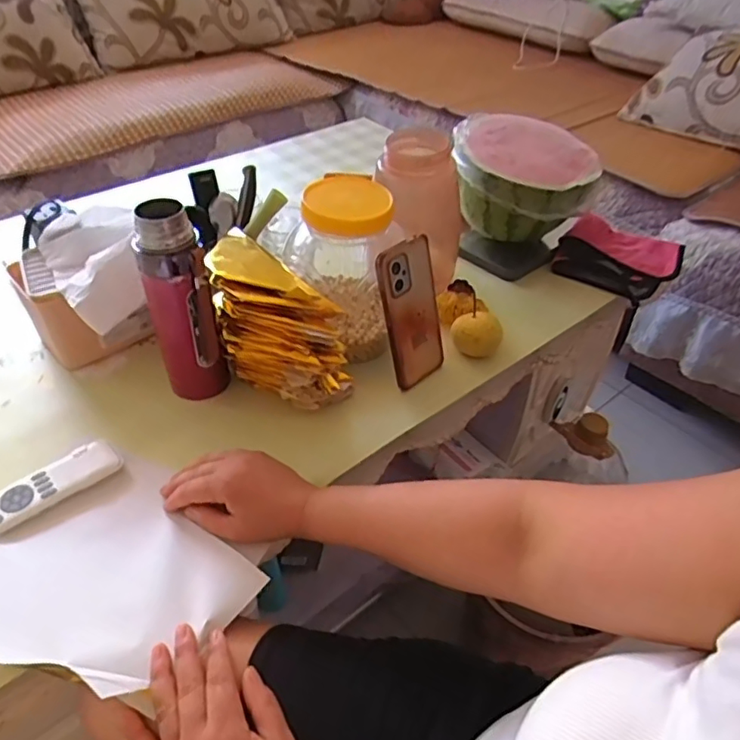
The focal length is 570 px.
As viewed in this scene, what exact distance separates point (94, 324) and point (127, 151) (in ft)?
3.23

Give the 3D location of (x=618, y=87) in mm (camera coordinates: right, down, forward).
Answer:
(785, -890, 1892)

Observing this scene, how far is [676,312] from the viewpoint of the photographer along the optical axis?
1191 millimetres

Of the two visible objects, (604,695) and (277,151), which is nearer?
(604,695)

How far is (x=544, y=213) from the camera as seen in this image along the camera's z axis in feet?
2.62

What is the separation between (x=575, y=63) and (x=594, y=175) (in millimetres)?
1340

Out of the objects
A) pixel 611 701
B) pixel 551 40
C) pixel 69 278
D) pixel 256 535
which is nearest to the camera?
pixel 611 701

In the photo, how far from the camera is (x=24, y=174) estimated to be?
127.0 cm

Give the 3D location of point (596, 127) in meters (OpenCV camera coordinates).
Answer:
(0.562, -0.601, 1.483)

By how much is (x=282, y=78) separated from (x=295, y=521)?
62.02 inches

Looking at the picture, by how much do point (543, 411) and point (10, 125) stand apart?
4.760 ft

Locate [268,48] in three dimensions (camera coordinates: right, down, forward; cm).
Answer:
(-33.8, -105.5, 195.7)

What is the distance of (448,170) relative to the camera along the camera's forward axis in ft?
2.38

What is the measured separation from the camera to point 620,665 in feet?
1.07

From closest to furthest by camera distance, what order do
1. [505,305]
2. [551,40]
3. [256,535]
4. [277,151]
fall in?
[256,535] < [505,305] < [277,151] < [551,40]

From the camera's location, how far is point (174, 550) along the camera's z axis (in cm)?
50.3

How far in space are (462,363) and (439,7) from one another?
78.49 inches

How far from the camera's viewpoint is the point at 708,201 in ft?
3.97

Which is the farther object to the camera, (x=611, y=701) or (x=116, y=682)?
(x=116, y=682)

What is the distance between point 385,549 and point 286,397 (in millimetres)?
233

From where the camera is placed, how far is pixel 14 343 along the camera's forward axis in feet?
2.38

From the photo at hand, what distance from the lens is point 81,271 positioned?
63.4 cm
